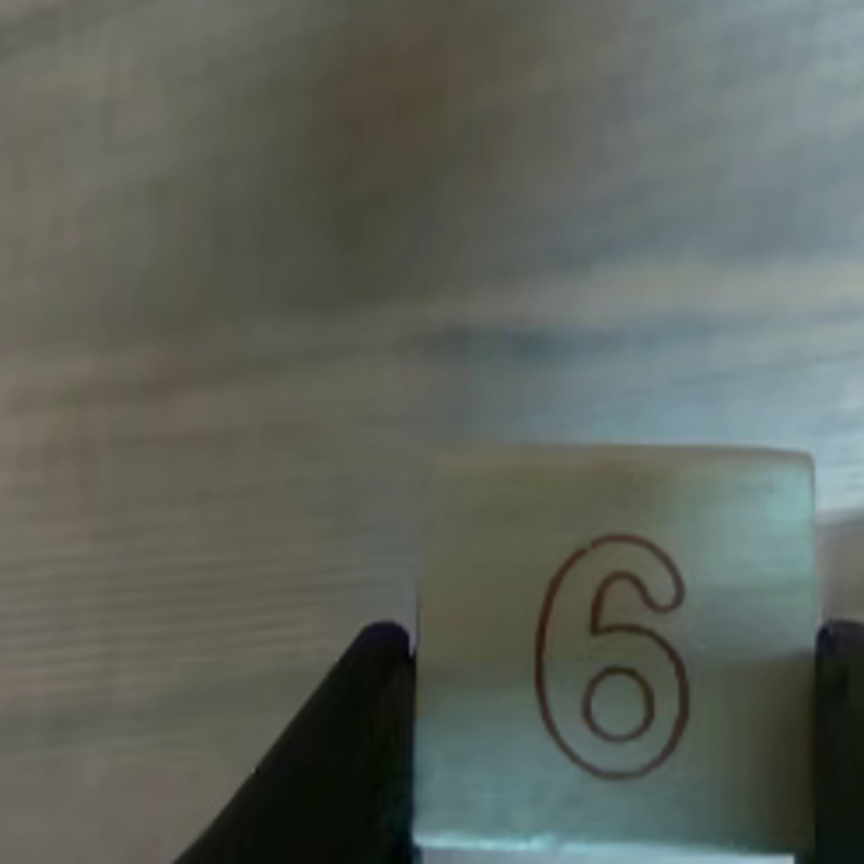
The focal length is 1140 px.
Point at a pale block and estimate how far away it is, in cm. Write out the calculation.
Location: (617, 578)
Edges: (614, 846), (620, 451)
Apparent span = √((620 - 614)² + (846 - 451)²) = 395 px
Physical span ≈ 2.9 cm
Distance = focal length · physical span / apparent span = 1140 · 2.9 / 395 = 8.4 cm
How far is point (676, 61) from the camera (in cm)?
18.9
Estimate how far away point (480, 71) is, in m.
0.190
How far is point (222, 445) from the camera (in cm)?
21.2
